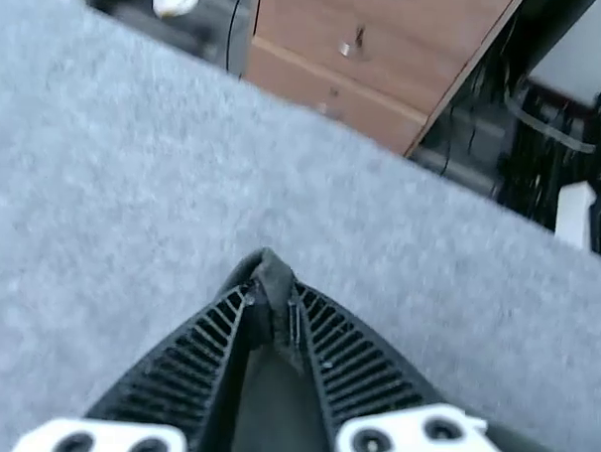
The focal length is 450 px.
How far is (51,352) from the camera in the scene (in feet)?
0.83

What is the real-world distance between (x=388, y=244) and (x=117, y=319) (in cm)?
17.9

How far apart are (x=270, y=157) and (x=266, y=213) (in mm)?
45

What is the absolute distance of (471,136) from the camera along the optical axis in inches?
52.04

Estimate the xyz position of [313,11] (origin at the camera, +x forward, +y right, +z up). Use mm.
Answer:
(967, 29, 463)

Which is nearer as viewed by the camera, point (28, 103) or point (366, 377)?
point (366, 377)

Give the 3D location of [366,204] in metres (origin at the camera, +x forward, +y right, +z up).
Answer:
(0.323, 0.047, 0.016)

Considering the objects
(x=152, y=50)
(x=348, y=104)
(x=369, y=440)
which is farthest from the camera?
(x=348, y=104)

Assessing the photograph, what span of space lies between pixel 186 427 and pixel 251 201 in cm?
23.7

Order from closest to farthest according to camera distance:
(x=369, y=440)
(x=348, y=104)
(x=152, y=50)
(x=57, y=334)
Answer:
(x=369, y=440) < (x=57, y=334) < (x=152, y=50) < (x=348, y=104)

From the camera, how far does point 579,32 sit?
122.7cm

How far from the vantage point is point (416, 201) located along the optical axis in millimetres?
330

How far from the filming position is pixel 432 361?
0.28 m

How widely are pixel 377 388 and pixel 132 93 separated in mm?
309

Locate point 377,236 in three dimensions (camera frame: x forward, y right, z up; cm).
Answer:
(31.4, 5.3, -0.8)

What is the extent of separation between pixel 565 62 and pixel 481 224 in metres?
1.25

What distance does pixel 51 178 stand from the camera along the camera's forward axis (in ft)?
0.96

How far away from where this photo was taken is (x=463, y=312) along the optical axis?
303mm

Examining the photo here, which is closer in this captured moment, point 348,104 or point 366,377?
point 366,377

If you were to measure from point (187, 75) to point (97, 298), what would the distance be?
0.18m

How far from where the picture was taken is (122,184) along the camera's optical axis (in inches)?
11.80

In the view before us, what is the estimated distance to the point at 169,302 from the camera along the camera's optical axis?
27.3cm

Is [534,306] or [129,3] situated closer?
[534,306]
